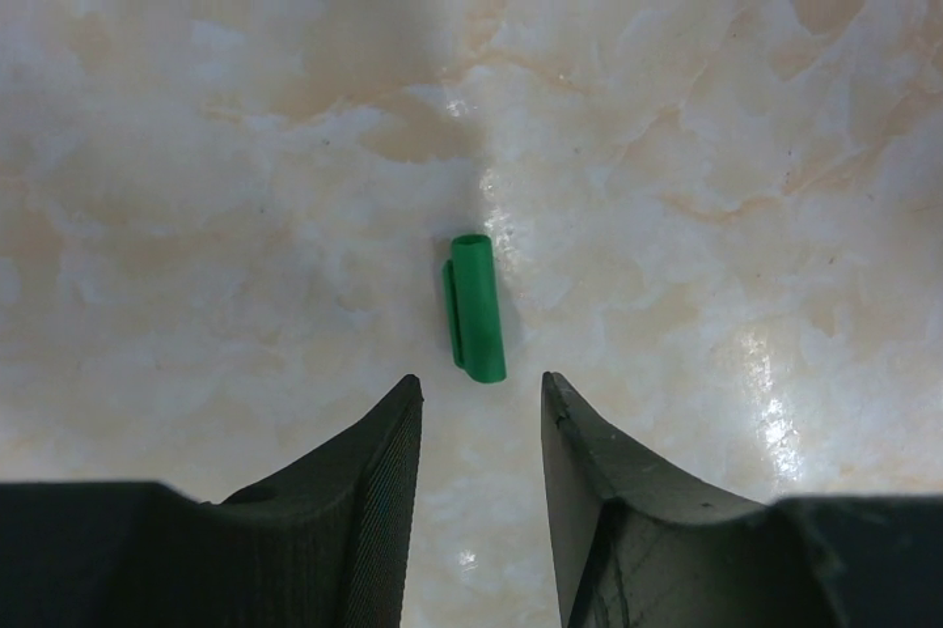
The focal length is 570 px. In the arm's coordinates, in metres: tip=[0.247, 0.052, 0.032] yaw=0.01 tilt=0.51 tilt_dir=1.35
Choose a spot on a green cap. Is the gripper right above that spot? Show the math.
Green cap: pixel (466, 271)
Going straight down, the gripper lands at: (477, 365)
Offset right in the picture ~ -0.003 m
Offset up in the picture ~ 0.028 m
Picture right, in the arm's axes = (cos(yaw), sin(yaw)) = (cos(0.01), sin(0.01)) = (1.000, 0.010)
Picture up, in the arm's axes = (-sin(yaw), cos(yaw)) = (-0.010, 1.000)
Move = offset right * picture right + offset up * picture up = -0.003 * (1.000, 0.010) + 0.028 * (-0.010, 1.000) = (-0.003, 0.028) m
Goal = tip + move = (0.247, 0.052) + (-0.003, 0.028) = (0.244, 0.080) m
Distance to move = sqrt((-0.003)**2 + 0.028**2) = 0.028 m
Lined up (within 0.02 m)? 0.028 >= 0.02, so no
